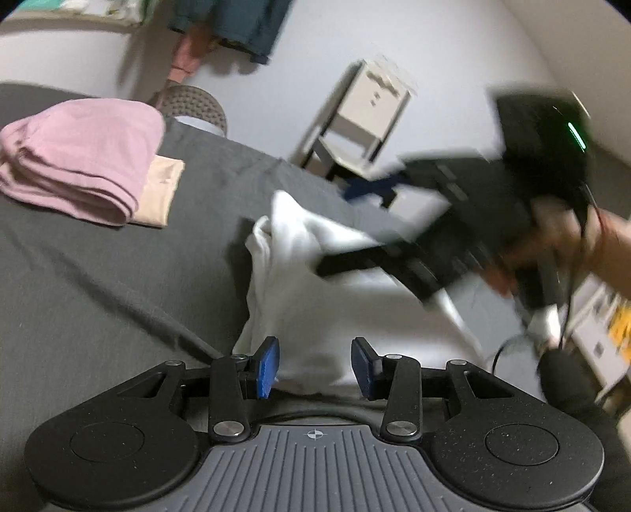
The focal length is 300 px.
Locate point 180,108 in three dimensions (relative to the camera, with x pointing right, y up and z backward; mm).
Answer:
(-664, 819, -1191)

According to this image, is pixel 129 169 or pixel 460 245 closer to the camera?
pixel 460 245

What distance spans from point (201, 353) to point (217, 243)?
121 mm

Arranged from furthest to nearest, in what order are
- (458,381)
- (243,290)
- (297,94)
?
(297,94), (243,290), (458,381)

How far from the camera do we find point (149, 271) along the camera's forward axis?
0.642 feet

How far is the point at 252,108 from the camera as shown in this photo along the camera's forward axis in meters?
1.361

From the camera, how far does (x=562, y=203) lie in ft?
0.452

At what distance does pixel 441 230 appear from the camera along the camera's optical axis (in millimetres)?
165

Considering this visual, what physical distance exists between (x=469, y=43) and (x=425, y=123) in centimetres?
66.8

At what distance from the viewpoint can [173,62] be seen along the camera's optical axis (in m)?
0.853

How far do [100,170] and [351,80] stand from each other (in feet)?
4.921

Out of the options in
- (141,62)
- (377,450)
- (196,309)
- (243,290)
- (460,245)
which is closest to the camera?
(377,450)

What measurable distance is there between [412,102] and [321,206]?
4.908 feet

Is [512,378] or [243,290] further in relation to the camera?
[512,378]

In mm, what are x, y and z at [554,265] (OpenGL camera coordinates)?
(189, 6, -177)

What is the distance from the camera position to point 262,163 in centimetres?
46.4

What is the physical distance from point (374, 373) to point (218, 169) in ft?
1.179

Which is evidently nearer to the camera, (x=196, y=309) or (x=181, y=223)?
(x=196, y=309)

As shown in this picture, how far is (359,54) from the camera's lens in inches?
49.21

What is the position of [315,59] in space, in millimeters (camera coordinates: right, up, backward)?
(3, 1105, -1236)

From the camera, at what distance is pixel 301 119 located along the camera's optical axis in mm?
1460

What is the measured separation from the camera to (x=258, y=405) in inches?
6.70

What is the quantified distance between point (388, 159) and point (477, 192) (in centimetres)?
169.2
